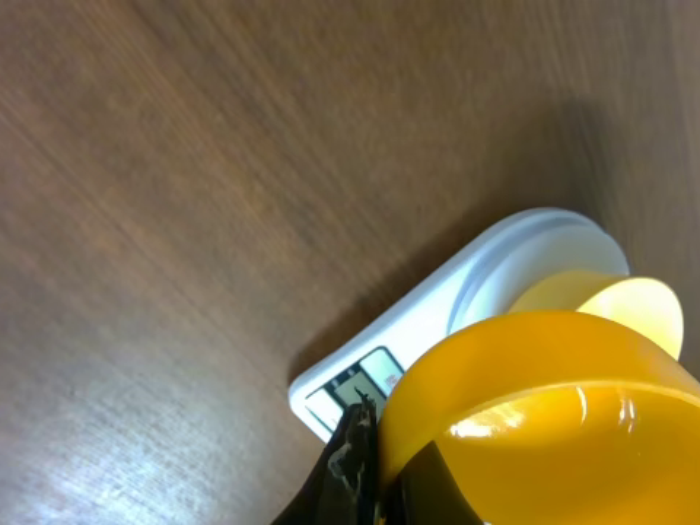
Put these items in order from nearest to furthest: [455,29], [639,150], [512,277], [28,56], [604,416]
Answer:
[604,416] → [28,56] → [455,29] → [512,277] → [639,150]

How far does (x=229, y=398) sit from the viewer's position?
0.264 m

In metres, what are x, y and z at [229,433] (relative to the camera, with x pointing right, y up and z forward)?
(-0.067, -0.096, 0.271)

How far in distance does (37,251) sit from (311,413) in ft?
0.502

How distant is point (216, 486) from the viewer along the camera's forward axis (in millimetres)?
280

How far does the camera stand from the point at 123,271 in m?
0.223

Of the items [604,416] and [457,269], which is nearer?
[604,416]

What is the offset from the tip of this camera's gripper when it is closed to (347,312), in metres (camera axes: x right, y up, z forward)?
(-0.008, 0.005, 0.179)

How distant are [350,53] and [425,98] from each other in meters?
0.046

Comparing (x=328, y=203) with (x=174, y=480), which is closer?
(x=328, y=203)

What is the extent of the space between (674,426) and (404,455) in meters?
0.061

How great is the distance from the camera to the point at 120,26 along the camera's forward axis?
192 millimetres

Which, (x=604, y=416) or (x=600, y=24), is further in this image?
(x=600, y=24)

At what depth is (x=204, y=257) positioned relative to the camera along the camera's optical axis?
23.4 centimetres

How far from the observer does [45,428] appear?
0.234m

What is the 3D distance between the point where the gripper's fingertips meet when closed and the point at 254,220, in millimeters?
161

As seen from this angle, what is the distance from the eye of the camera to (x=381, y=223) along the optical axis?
10.34 inches

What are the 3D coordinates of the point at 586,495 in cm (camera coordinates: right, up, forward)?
(5.3, -5.3, 10.2)

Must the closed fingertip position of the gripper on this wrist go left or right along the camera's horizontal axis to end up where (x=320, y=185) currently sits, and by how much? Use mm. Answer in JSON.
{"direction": "left", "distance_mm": 22}

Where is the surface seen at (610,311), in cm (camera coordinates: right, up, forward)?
(13.7, -2.6, 23.7)

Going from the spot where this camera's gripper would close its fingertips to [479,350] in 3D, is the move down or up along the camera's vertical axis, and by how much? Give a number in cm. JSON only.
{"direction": "up", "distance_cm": 1.8}

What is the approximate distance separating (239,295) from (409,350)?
0.323 ft

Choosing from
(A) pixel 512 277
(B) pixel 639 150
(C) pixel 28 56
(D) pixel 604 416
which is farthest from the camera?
(B) pixel 639 150

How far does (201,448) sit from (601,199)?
0.303 metres

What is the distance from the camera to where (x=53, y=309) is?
0.715 feet

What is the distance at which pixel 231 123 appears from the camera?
21.8cm

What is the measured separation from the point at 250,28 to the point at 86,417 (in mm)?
197
